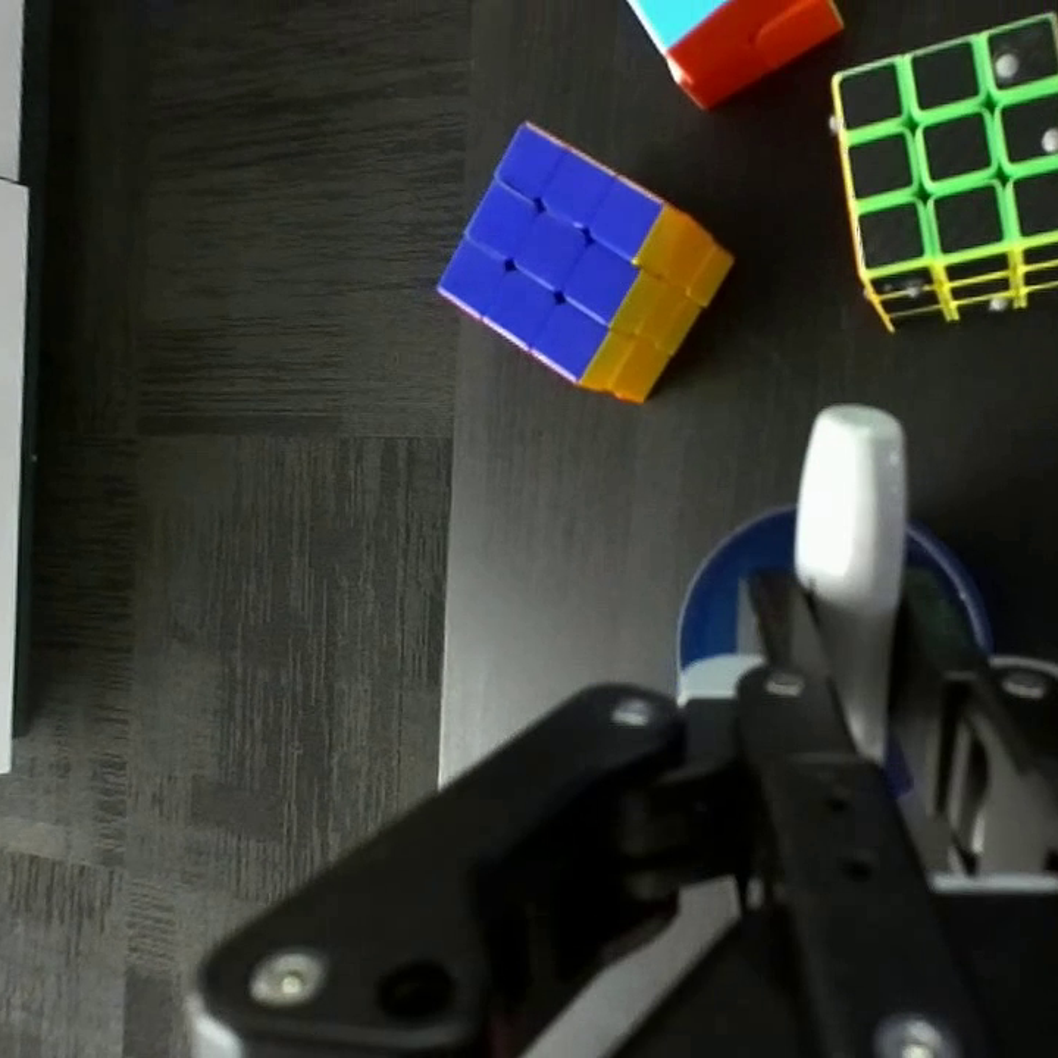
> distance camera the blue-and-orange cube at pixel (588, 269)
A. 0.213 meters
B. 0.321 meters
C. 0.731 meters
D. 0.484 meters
B
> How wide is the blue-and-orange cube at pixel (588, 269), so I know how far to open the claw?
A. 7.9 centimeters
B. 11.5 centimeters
A
